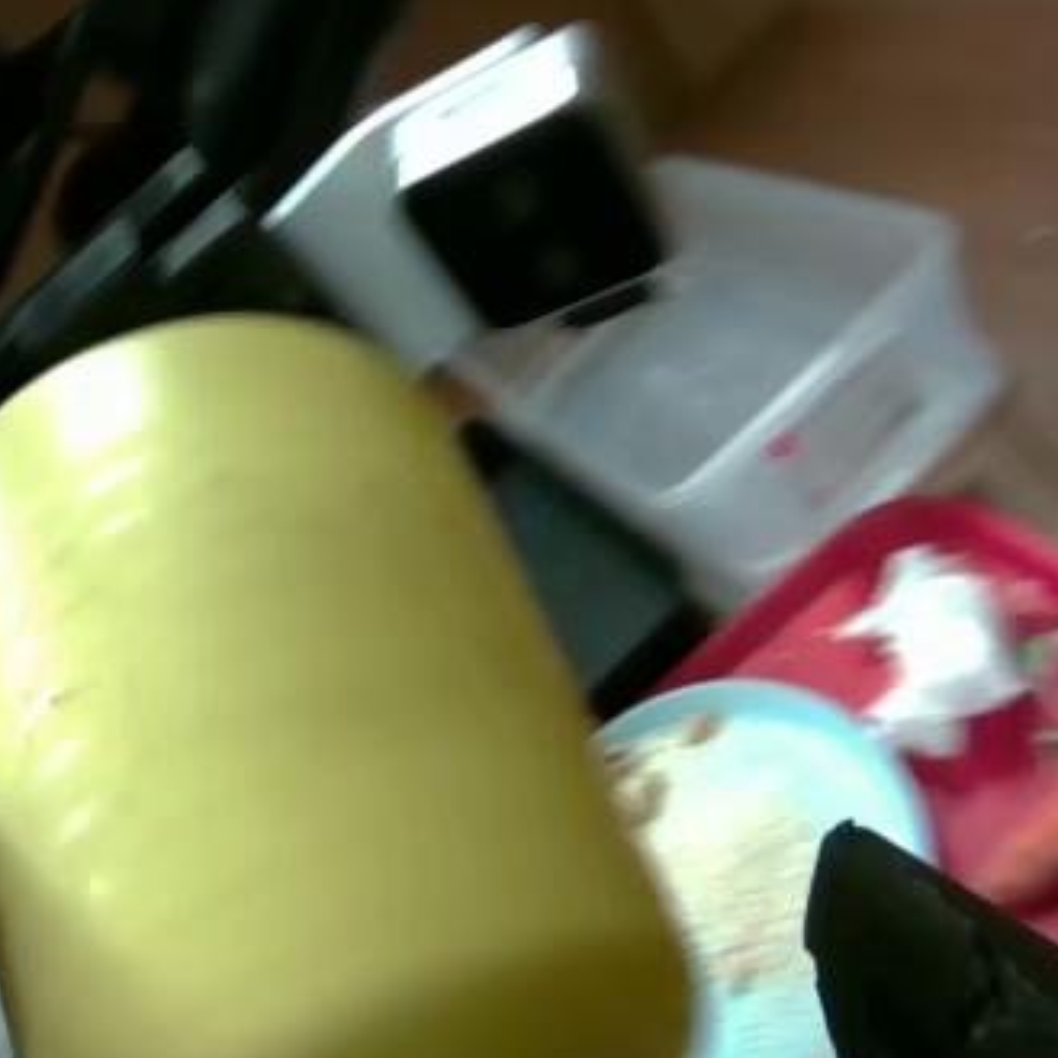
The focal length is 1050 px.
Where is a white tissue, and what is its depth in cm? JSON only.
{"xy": [937, 622], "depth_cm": 41.9}
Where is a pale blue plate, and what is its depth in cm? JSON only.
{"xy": [795, 747], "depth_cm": 45.7}
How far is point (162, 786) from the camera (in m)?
0.083
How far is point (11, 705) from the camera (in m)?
0.092
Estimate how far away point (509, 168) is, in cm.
18.4
